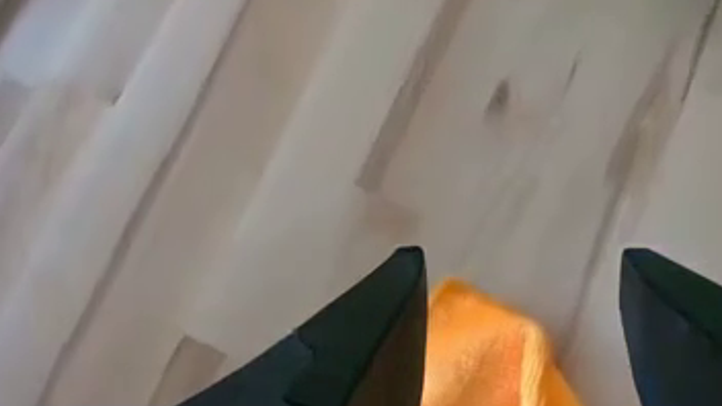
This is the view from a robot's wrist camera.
What's the range from the camera to the spot at (x=435, y=296)?
(A) 10 cm
(B) 18 cm
(C) 31 cm
(D) 6 cm
-> (C)
Measure the straight-line distance from the spot at (x=136, y=228) to the spot at (x=362, y=333).
(A) 43 cm
(B) 29 cm
-> (B)
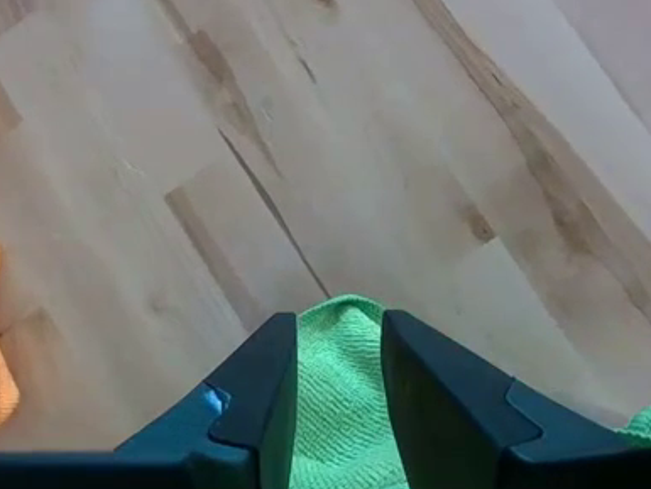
What's the range from the camera to the spot at (x=553, y=58)?
(A) 28 cm
(B) 45 cm
-> (A)
Measure the straight-line distance from the spot at (x=141, y=215) to the spot at (x=580, y=249).
(A) 5 cm
(B) 10 cm
(C) 22 cm
-> (C)
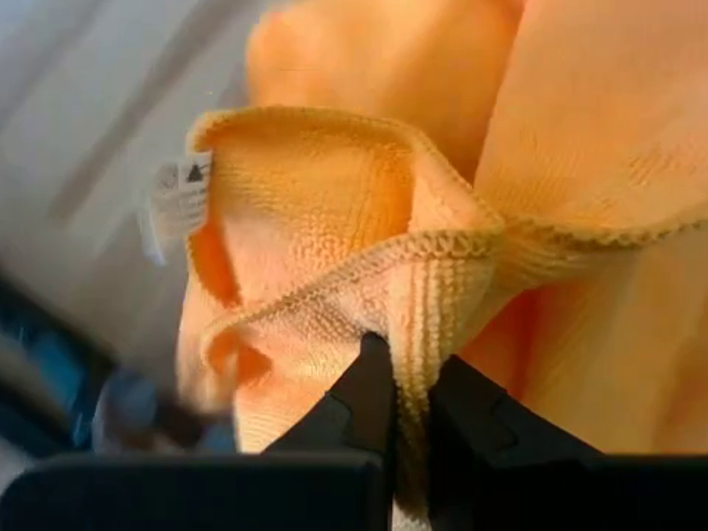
What's the range from the camera to the spot at (x=33, y=49)?
(A) 32 cm
(B) 21 cm
-> (A)
Measure the straight-line distance from the spot at (x=12, y=421) to the spot at (x=67, y=391).
(A) 7 cm
(B) 3 cm
(C) 5 cm
-> (C)
